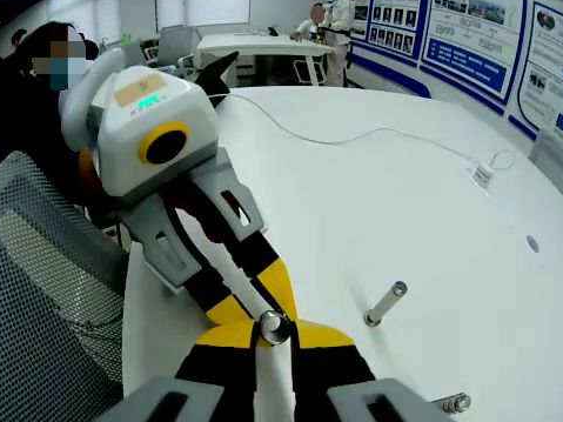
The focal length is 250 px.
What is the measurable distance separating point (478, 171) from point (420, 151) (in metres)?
0.13

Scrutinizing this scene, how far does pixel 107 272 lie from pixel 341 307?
23.1 cm

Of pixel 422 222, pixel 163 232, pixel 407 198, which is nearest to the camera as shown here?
pixel 163 232

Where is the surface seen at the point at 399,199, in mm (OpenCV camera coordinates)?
(165, -16, 321)

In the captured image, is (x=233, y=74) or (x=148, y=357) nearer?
(x=148, y=357)

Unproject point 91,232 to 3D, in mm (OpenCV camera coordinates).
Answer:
(-189, 23, 193)

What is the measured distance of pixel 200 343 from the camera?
77 mm

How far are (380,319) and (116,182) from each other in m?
0.21

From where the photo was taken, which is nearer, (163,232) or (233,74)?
(163,232)

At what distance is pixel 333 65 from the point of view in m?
2.15

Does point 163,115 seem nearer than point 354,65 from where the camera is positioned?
Yes

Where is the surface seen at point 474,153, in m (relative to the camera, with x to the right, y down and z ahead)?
(0.495, -0.143, 0.481)

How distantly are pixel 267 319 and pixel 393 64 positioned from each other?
11.432 ft

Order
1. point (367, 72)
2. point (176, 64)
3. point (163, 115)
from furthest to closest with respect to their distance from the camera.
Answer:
point (367, 72) → point (176, 64) → point (163, 115)

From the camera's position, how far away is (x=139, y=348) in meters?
0.16

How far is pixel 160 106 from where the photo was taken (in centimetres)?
9.3

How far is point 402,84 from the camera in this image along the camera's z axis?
2.55m

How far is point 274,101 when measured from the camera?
564 mm

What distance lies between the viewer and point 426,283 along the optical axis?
0.22 meters

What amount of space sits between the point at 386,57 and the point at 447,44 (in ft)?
3.63

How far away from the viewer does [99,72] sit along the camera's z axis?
0.281 feet

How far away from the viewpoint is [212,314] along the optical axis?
139 millimetres

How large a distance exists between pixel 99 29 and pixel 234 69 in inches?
121.47
